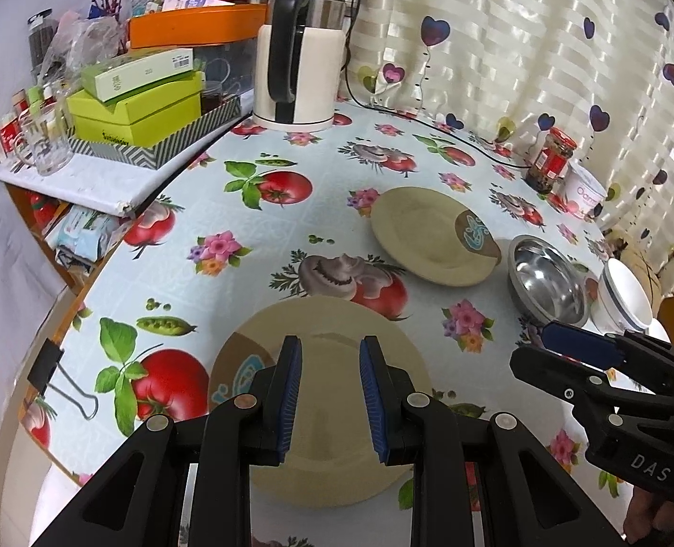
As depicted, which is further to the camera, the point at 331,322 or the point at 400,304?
the point at 400,304

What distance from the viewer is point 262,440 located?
0.067m

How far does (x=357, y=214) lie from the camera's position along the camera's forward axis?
32.1cm

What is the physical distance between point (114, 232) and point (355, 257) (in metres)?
0.595

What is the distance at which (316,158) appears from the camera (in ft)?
1.255

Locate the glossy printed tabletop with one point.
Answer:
(244, 256)

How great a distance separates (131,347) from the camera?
0.188 meters

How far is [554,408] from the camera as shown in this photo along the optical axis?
0.205 meters

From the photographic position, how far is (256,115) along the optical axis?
0.424 metres

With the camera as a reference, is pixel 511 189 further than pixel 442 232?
Yes

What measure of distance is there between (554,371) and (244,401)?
0.131 meters

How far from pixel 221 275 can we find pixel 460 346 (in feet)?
0.721

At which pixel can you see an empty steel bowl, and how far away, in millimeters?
[550,285], 294 millimeters

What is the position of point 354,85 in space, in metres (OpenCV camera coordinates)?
(0.039, -0.397, 0.526)

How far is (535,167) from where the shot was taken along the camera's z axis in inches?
18.13

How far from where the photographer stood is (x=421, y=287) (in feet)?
0.889

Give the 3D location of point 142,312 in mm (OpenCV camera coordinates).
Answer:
(-164, 34, 208)

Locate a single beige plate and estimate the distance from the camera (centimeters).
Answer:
(425,237), 30.8 centimeters

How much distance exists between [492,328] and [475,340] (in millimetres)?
28

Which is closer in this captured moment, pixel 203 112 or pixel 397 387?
pixel 397 387
